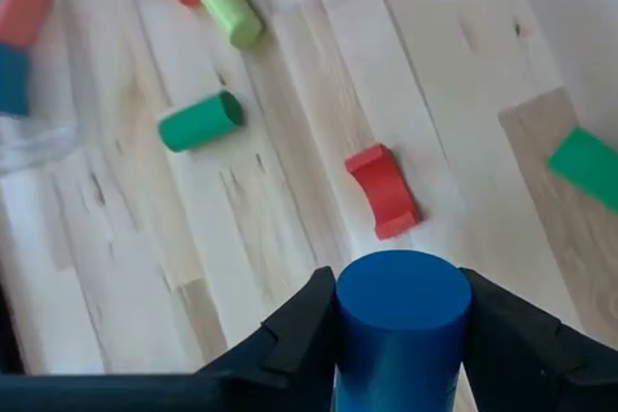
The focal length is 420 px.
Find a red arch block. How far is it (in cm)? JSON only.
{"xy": [383, 189], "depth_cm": 30.2}
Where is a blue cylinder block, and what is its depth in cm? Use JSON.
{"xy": [400, 306], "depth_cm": 8.8}
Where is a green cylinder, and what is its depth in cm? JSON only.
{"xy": [200, 120], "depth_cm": 32.4}
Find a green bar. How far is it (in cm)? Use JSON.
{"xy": [603, 173], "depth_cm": 26.2}
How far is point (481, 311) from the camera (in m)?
0.09
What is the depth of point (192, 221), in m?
0.36
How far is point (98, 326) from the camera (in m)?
0.38
